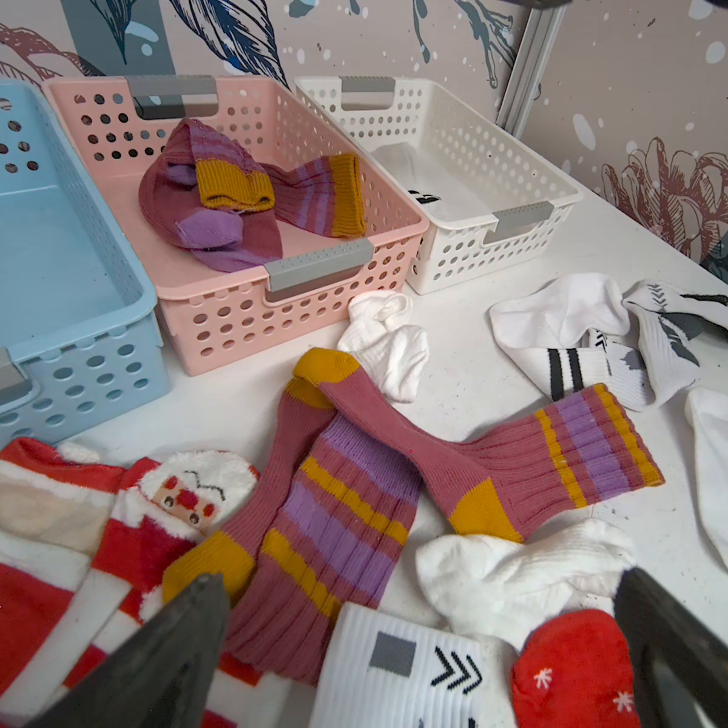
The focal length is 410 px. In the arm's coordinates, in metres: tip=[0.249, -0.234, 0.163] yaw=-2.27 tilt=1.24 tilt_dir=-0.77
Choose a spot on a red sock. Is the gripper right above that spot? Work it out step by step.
Red sock: at (573, 668)
Going straight down, the gripper lands at: (353, 682)
Error right in the image ≈ 0.118 m
Error up in the image ≈ 0.009 m
Image right, in the arm's axes = (cos(yaw), sin(yaw)) = (cos(-2.27), sin(-2.27)) = (-0.644, -0.765)
Image up, in the arm's axes = (-sin(yaw), cos(yaw)) = (0.765, -0.644)
Move = error right × image right + error up × image up = 0.118 × (-0.644, -0.765) + 0.009 × (0.765, -0.644) = (-0.069, -0.096) m
New position = tip + move = (0.249, -0.234) + (-0.069, -0.096) = (0.180, -0.330) m
Distance to move = √((-0.069)² + (-0.096)²) = 0.118 m
Lined up (within 0.02 m)? 0.118 ≥ 0.02, so no
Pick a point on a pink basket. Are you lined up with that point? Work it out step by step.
Pink basket: at (221, 314)
Going straight down, the gripper lands at: (353, 682)
Error right in the image ≈ -0.108 m
Error up in the image ≈ 0.174 m
Image right, in the arm's axes = (cos(yaw), sin(yaw)) = (cos(-2.27), sin(-2.27)) = (-0.644, -0.765)
Image up, in the arm's axes = (-sin(yaw), cos(yaw)) = (0.765, -0.644)
Move = error right × image right + error up × image up = -0.108 × (-0.644, -0.765) + 0.174 × (0.765, -0.644) = (0.203, -0.029) m
New position = tip + move = (0.249, -0.234) + (0.203, -0.029) = (0.452, -0.263) m
Distance to move = √(0.203² + (-0.029)²) = 0.205 m
Lined up (within 0.02 m)? 0.205 ≥ 0.02, so no
